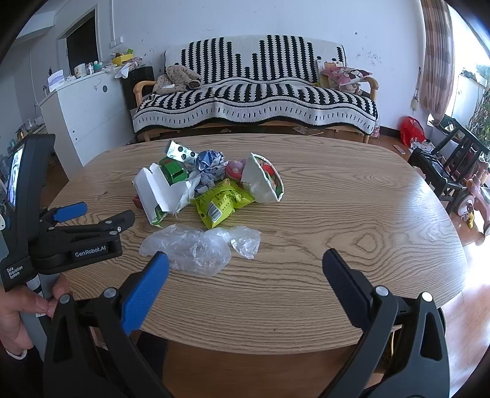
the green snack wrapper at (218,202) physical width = 5.3 centimeters.
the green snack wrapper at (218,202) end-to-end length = 8.3 centimeters.
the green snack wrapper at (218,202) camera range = 29.1 centimeters.
